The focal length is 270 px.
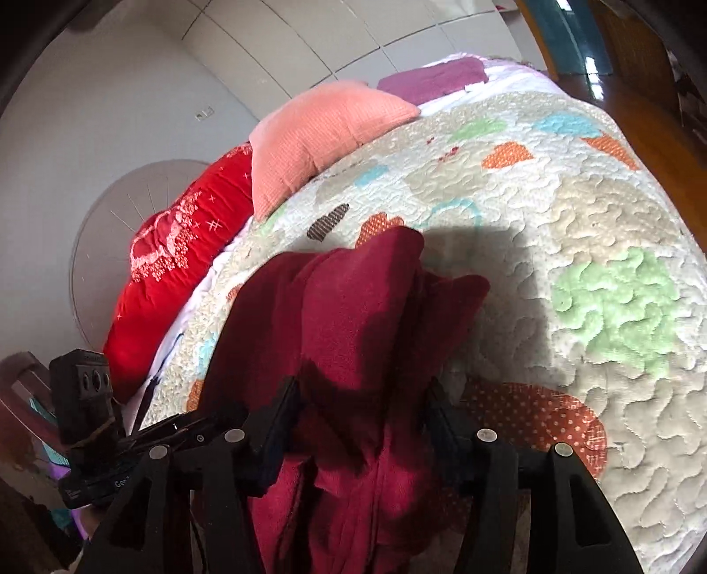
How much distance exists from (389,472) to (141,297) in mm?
714

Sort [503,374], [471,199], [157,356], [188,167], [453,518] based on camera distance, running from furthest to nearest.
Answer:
1. [188,167]
2. [157,356]
3. [471,199]
4. [503,374]
5. [453,518]

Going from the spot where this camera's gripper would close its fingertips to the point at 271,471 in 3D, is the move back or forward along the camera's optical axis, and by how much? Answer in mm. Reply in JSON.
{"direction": "back", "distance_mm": 56}

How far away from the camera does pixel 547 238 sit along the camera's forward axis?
0.526ft

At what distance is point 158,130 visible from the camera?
1191 millimetres

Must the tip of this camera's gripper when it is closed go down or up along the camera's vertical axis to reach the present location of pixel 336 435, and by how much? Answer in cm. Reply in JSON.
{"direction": "down", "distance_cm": 2.0}

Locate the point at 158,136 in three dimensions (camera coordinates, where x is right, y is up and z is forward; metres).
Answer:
(-1.350, 1.218, 1.201)

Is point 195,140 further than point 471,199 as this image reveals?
Yes

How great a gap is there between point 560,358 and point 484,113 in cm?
40.4

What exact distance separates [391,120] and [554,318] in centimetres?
48.9

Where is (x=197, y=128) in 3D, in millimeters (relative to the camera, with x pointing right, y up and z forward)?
(-1188, 1399, 1441)

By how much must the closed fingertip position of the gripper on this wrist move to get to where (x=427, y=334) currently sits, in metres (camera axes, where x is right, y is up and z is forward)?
(0.035, 0.026, 0.003)

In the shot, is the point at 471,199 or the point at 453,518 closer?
the point at 453,518

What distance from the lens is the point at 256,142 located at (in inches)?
22.69

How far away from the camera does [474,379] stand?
0.474 ft

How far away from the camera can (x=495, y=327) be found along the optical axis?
0.507 feet

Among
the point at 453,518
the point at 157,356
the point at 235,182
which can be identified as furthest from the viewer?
the point at 235,182

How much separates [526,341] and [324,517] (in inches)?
5.97

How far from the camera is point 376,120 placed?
0.44m

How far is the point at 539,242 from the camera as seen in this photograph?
0.16 m

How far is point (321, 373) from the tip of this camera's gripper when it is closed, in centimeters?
2.0

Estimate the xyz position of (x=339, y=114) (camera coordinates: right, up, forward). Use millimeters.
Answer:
(-31, 393, 431)

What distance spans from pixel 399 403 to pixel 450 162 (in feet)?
0.98

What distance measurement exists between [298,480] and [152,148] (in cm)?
207.6

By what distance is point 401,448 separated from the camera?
0.362 feet

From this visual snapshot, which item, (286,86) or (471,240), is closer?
(471,240)

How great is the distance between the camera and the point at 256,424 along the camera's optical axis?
0.270 feet
